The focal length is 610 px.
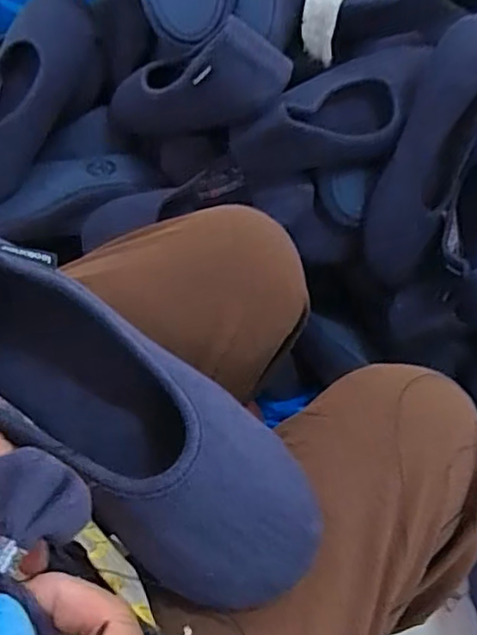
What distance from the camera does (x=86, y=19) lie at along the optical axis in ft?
2.44

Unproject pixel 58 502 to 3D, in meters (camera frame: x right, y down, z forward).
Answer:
(-0.063, 0.065, 0.202)

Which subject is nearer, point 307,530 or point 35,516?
point 35,516

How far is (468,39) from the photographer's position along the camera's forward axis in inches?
26.47

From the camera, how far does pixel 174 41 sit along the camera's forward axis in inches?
27.67

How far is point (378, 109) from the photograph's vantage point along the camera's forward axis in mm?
708

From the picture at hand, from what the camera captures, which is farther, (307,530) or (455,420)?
(455,420)

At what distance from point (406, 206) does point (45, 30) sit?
0.44 m

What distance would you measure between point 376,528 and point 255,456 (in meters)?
0.08

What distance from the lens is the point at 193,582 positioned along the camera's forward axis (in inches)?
11.12

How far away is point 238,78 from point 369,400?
38.3 centimetres

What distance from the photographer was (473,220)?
0.70m

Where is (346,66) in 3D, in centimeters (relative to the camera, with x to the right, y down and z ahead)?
(11.0, -25.7, 71.5)

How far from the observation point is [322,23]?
27.35 inches

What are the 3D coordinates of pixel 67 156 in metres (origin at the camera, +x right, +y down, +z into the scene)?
(-0.210, -0.188, 0.767)

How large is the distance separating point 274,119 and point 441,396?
1.226 ft

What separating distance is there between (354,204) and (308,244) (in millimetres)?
64

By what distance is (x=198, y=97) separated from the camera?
65.5 cm

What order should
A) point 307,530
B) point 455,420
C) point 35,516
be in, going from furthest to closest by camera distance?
1. point 455,420
2. point 307,530
3. point 35,516

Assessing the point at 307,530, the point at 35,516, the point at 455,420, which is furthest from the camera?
the point at 455,420

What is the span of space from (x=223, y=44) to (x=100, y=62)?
0.797ft

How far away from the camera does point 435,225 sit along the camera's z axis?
713 mm
